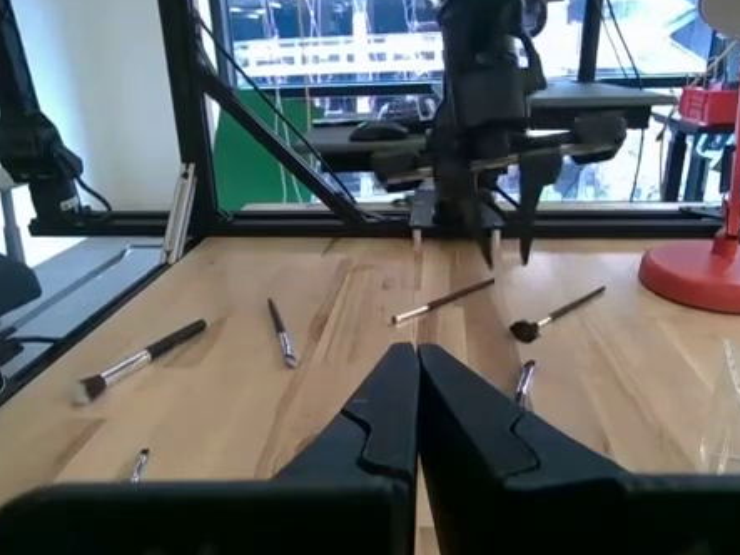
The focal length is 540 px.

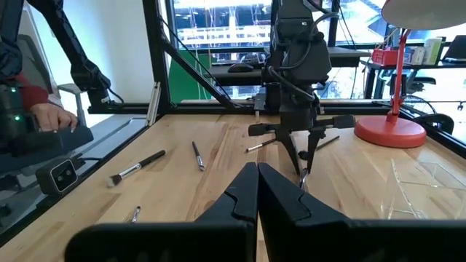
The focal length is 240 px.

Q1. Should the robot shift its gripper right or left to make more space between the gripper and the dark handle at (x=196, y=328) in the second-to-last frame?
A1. Right

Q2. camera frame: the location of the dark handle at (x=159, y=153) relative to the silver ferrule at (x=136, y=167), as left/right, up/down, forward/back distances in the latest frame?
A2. Right: 2.8cm; up: 2.1cm; forward: 4.8cm

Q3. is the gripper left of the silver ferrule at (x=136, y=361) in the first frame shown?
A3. No

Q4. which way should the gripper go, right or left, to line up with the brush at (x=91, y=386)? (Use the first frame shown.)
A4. Left

